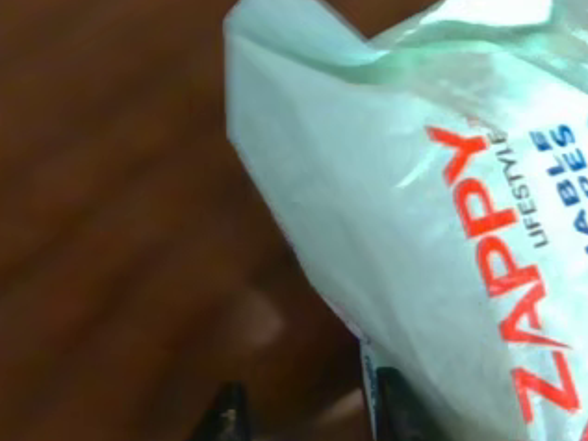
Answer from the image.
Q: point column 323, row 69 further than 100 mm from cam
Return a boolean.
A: false
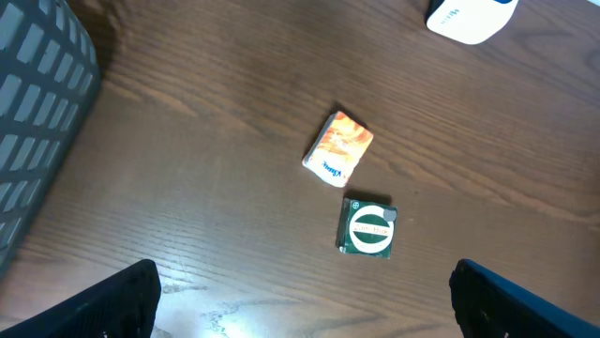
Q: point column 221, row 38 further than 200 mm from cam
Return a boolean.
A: true
